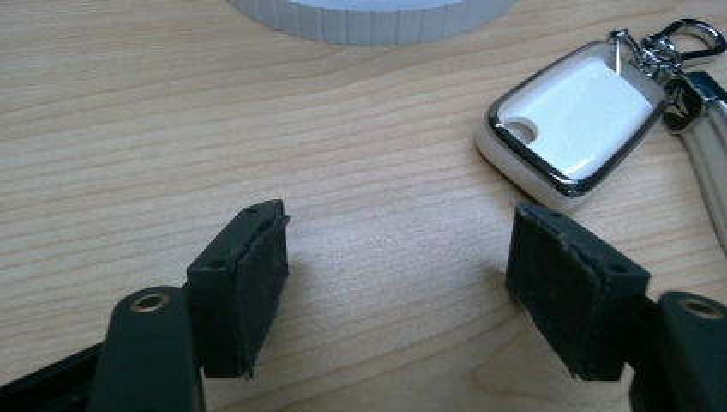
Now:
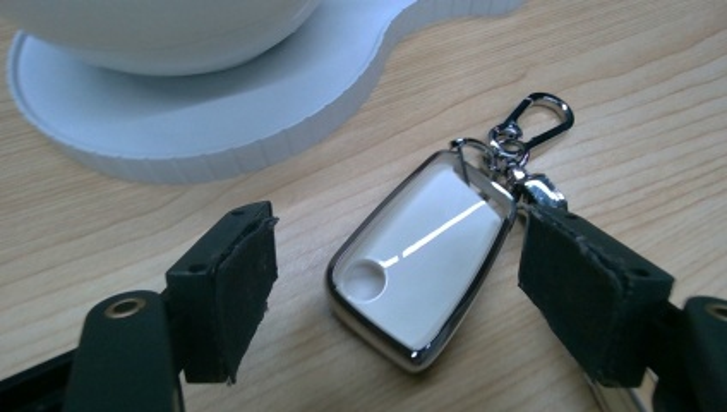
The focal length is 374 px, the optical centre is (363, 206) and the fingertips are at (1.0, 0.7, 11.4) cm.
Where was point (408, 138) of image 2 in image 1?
[552, 42]
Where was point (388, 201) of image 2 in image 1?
[540, 74]
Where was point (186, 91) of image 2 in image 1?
out of view
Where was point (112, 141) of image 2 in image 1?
out of view
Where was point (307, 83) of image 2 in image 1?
out of view
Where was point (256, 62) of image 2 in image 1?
out of view
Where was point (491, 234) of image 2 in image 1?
[641, 115]
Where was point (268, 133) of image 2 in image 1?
[431, 4]
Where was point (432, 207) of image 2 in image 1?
[582, 88]
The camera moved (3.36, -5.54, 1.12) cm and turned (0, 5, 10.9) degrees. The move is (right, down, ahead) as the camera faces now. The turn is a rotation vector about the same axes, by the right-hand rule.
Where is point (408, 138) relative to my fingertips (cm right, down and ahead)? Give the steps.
Match in image 1: (552, 42)
Lens distortion: small
Corrected for the turn = (552, 42) rotated by (0, -5, -10.9) degrees = (480, 19)
Parallax in y = 19 - 138 = -119 px
Pixels from centre = 19 - 206 = -187 px
Depth = (focal length * move down - pixels from centre * move ahead) / parallax = (374 * (-5.54) - (-187) * 1.12) / (-119) = (-2071.96 - (-209.44)) / (-119) = -1862.52 / (-119) = 15.7 cm
Right of the camera = (x - centre x) * depth / focal length = (408 - 363) * 15.7 / 374 = 1.9 cm
Down from the camera = (y - centre y) * depth / focal length = (138 - 206) * 15.7 / 374 = -2.9 cm
Offset = (right, down, depth) - fingertips = (1.9, -2.9, 15.7) - (1.0, 0.7, 11.4) = (0.9, -3.6, 4.3) cm
Would closing now pinch that exact spot? no
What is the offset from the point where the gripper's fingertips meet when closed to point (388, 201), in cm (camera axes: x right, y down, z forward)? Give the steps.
Match in image 1: (540, 74)
Lens distortion: small
Corrected for the turn = (540, 74) rotated by (0, -5, -10.9) degrees = (475, 51)
Parallax in y = 51 - 201 = -150 px
Pixels from centre = 51 - 206 = -155 px
Depth = (focal length * move down - pixels from centre * move ahead) / parallax = (374 * (-5.54) - (-155) * 1.12) / (-150) = (-2071.96 - (-173.6)) / (-150) = -1898.36 / (-150) = 12.7 cm
Right of the camera = (x - centre x) * depth / focal length = (388 - 363) * 12.7 / 374 = 0.8 cm
Down from the camera = (y - centre y) * depth / focal length = (201 - 206) * 12.7 / 374 = -0.2 cm
Offset = (right, down, depth) - fingertips = (0.8, -0.2, 12.7) - (1.0, 0.7, 11.4) = (-0.2, -0.9, 1.3) cm
Would closing now pinch that exact spot? no
